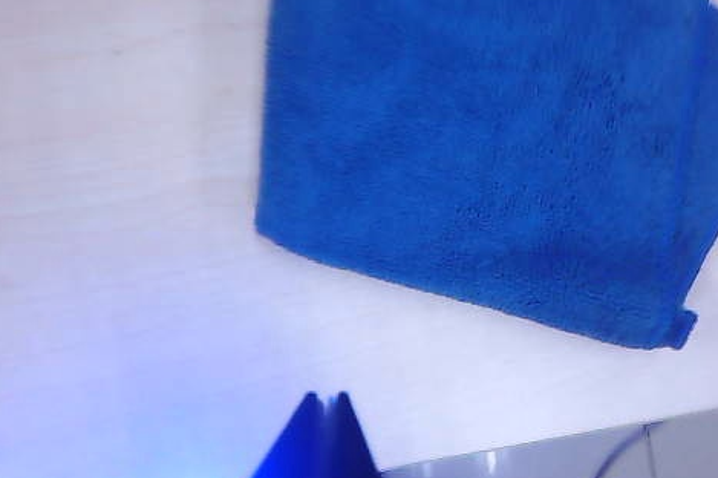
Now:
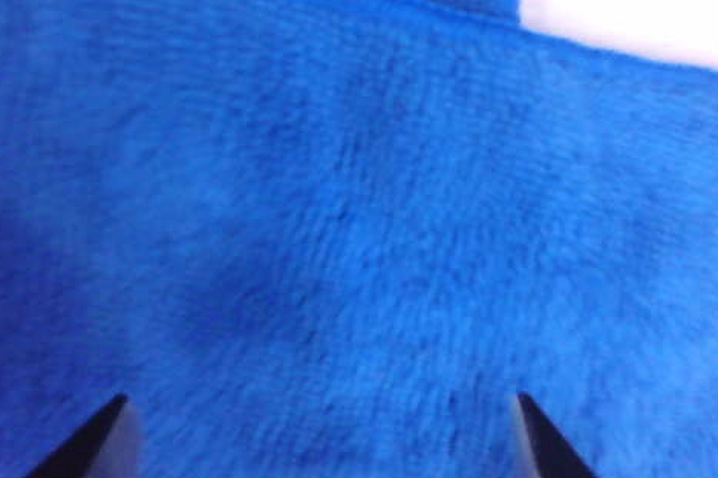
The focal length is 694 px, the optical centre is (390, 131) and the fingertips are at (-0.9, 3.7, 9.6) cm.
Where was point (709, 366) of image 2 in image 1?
[675, 45]
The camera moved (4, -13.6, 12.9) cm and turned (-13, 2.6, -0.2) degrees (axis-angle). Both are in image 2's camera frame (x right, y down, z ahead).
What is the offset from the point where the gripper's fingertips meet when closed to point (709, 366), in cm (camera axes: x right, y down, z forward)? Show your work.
Match in image 1: (675, 45)
Lens distortion: small
Without the rotation = (675, 45) rotated by (13, -2.6, 0.2) degrees = (654, -118)
Disparity in y = -118 - 366 = -484 px
Pixels from centre = -118 - 131 = -249 px
Depth = (focal length × move down - pixels from centre × move ahead) / disparity = (694 × (-13.6) - (-249) × 12.9) / (-484) = (-9438.4 - (-3212.1)) / (-484) = -6226.3 / (-484) = 12.9 cm
Right of the camera = (x - centre x) × depth / focal length = (709 - 390) × 12.9 / 694 = 5.9 cm
Down from the camera = (y - centre y) × depth / focal length = (366 - 131) × 12.9 / 694 = 4.4 cm
Offset = (right, down, depth) - fingertips = (5.9, 4.4, 12.9) - (-0.9, 3.7, 9.6) = (6.8, 0.7, 3.3) cm
Between the fingers? no
